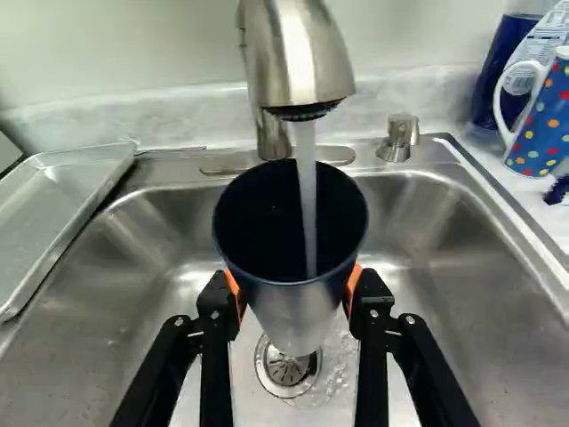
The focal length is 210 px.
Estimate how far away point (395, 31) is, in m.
0.318
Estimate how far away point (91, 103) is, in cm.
36.5
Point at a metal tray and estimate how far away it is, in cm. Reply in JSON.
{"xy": [52, 193], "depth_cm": 35.0}
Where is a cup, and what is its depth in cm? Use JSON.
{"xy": [258, 213], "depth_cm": 15.5}
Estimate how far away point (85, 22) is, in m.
0.295
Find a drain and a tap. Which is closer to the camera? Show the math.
Drain: at (287, 377), depth ≈ 35.0 cm
Tap: at (299, 73), depth ≈ 9.2 cm
Comparison: 9.2 < 35.0
Closer: tap
